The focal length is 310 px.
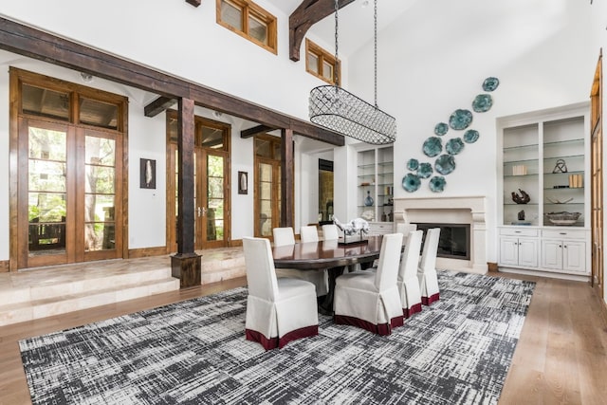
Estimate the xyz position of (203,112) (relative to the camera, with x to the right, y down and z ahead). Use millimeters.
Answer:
(-2095, -1886, 6578)

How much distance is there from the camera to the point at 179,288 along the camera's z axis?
4.43 meters

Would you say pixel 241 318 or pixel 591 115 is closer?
pixel 241 318

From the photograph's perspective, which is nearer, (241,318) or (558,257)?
(241,318)

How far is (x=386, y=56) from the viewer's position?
22.7 feet

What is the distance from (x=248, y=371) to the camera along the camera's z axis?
224 centimetres

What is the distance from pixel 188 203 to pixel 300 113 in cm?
300

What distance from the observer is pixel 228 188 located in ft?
23.5

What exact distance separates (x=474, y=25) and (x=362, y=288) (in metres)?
5.58

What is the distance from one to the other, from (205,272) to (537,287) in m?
4.91

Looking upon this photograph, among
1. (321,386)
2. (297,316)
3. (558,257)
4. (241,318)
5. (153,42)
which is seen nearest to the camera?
(321,386)

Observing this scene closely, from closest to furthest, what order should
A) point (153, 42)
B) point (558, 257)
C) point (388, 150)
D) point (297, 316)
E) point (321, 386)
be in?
point (321, 386), point (297, 316), point (153, 42), point (558, 257), point (388, 150)

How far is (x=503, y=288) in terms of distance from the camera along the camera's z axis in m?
4.48

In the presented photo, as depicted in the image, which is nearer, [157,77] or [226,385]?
[226,385]

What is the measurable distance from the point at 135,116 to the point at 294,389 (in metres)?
5.46

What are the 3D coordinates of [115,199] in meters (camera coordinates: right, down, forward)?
(-3.25, -0.05, 5.43)

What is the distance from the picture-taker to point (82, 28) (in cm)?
341

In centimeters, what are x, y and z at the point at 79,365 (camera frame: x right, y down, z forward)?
(-166, 121, 233)

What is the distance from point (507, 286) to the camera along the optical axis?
458 centimetres

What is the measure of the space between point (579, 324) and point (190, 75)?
17.8ft

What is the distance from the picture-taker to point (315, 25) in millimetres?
6547

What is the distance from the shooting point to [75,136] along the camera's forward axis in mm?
5000

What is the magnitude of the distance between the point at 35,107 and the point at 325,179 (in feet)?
22.8
